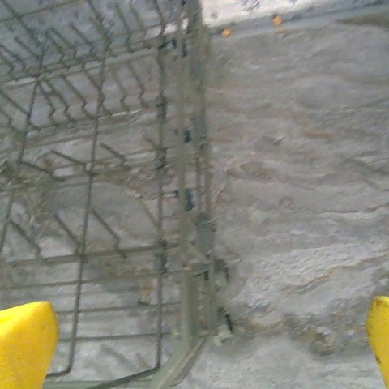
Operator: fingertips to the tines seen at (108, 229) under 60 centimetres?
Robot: Yes.
